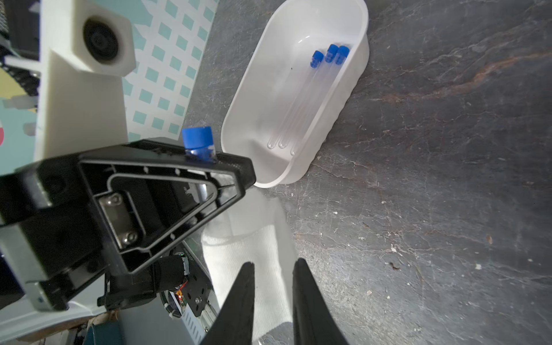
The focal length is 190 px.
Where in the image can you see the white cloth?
(248, 254)

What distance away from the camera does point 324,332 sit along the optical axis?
5.3cm

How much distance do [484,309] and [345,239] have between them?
0.407 feet

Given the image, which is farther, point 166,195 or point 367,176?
point 367,176

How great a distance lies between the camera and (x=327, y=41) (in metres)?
0.30

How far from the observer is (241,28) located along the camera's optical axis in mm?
464

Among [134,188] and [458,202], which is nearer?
[134,188]

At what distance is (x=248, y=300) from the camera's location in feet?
0.22

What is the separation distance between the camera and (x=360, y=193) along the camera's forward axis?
245 mm

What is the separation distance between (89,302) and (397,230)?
1.462 feet

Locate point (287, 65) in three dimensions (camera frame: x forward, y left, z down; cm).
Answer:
(34.0, -2.8, -16.7)

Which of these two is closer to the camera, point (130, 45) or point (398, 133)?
point (130, 45)

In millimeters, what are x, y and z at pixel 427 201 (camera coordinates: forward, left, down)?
(203, -165, 33)

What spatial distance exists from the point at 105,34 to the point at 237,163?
10.3 centimetres

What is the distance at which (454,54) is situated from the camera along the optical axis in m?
0.21

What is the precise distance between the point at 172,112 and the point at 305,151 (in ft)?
1.79

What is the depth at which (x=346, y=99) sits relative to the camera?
0.26 metres

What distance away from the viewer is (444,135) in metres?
0.20

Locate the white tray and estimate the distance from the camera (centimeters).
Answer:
[362, 45], 21.8 centimeters
